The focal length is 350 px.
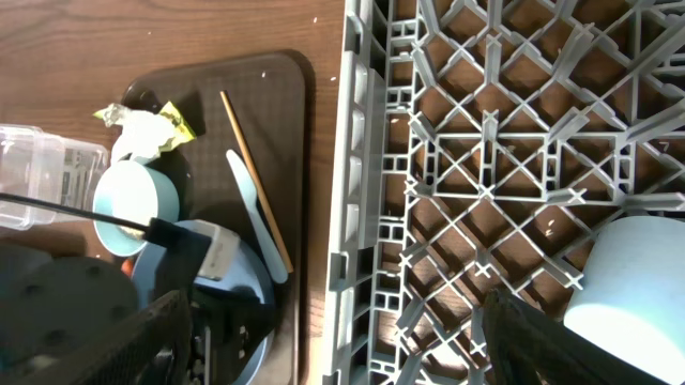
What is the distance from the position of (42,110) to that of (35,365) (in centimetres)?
62.2

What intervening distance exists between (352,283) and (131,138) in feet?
1.172

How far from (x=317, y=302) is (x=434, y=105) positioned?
23.9 cm

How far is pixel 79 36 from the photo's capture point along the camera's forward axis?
1.858 ft

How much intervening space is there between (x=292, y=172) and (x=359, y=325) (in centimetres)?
17.8

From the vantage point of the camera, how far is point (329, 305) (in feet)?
0.876

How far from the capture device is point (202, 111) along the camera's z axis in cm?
45.1

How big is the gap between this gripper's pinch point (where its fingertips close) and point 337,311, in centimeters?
18.4

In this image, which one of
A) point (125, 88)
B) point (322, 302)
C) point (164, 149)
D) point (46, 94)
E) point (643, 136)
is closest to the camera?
point (643, 136)

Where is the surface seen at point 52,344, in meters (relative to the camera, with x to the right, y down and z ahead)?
(-0.132, 0.071, 0.159)

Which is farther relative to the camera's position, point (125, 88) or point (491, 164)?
point (125, 88)

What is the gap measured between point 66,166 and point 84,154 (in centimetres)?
2.9

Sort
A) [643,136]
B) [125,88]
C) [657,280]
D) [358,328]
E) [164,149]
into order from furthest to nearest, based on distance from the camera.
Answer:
[125,88]
[164,149]
[358,328]
[643,136]
[657,280]

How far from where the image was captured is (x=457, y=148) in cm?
32.5

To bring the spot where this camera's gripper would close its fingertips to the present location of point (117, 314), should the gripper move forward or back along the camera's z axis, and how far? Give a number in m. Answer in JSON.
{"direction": "forward", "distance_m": 0.090}

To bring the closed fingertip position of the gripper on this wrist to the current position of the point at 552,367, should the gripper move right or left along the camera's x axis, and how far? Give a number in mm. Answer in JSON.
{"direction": "right", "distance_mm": 39}

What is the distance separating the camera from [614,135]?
0.895 feet

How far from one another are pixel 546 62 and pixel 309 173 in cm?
24.8

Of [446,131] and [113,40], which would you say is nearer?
[446,131]

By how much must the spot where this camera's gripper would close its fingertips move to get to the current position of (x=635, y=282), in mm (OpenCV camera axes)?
(171, 18, 103)

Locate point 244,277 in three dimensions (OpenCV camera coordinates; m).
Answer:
(-0.109, 0.100, 0.401)

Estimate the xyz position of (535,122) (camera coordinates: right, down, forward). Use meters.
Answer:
(0.170, -0.059, 0.298)

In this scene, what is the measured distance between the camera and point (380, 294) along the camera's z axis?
34.5cm

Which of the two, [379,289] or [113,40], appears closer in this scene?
[379,289]

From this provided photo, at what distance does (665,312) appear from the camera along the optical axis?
18.4cm

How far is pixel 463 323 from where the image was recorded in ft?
1.027

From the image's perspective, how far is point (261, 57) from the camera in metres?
0.419
